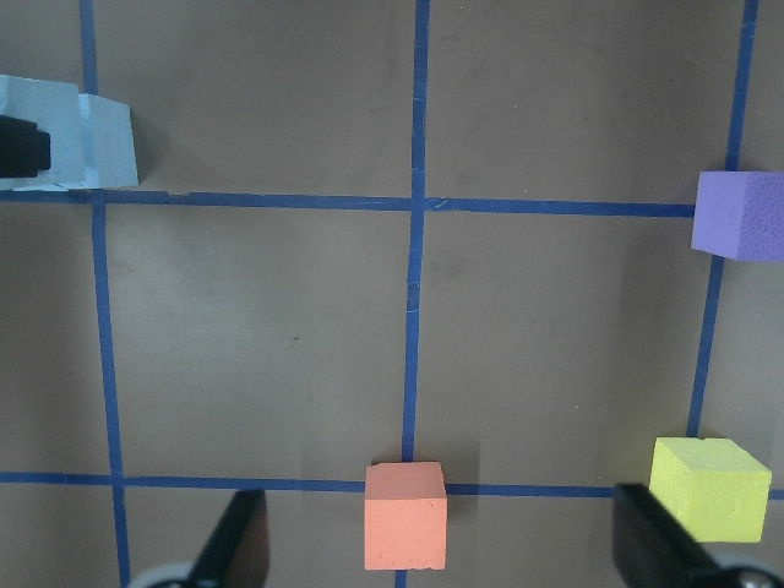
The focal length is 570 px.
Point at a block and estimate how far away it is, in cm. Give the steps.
Position in the image: (404, 493)
Endpoints: (365, 515), (446, 515)
Span in the image = 446 − 365 = 81 px
True span ≈ 5.9 cm
Distance from the camera = focal length × true span / span in the image = 570 × 5.9 / 81 = 41.5 cm
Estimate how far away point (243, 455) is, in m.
0.467
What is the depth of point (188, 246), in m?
0.439
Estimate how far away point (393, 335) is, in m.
0.451
